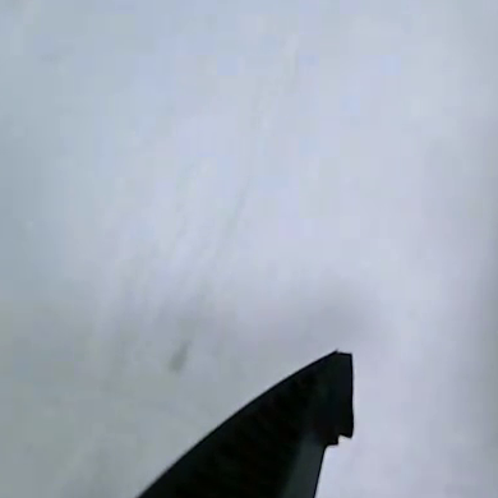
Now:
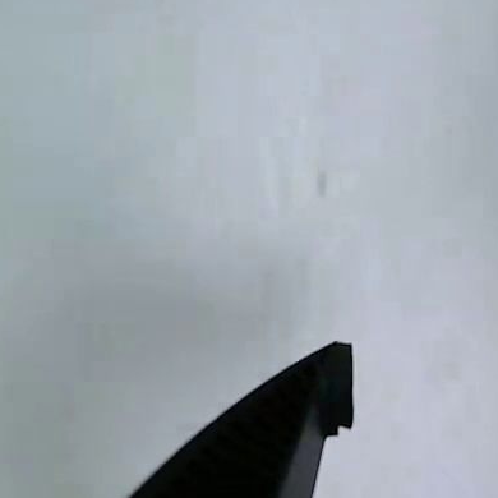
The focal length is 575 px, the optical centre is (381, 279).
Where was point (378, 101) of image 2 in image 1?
[310, 251]
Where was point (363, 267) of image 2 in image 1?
out of view
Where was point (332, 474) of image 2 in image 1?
out of view
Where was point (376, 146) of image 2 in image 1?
[290, 311]
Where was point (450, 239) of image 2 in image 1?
[361, 480]
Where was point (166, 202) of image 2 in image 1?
out of view
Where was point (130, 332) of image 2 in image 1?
out of view
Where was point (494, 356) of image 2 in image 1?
out of view
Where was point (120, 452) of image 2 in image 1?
out of view
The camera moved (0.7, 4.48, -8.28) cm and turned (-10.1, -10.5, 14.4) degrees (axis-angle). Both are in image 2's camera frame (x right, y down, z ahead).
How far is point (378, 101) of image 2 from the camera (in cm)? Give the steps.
In image 1: (310, 251)
Lens distortion: small
Without the rotation = (310, 251) rotated by (10.1, 10.5, -14.4) degrees = (397, 155)
Parallax in y = 155 - 101 = 54 px
Pixels from centre = 155 - 279 = -124 px
Depth = (focal length * move down - pixels from centre * move ahead) / parallax = (575 * 4.48 - (-124) * (-8.28)) / 54 = (2576 - 1026.72) / 54 = 1549.28 / 54 = 28.7 cm
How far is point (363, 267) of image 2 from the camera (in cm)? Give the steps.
In image 1: out of view, so can't triangulate
Estimated depth: about 27.0 cm
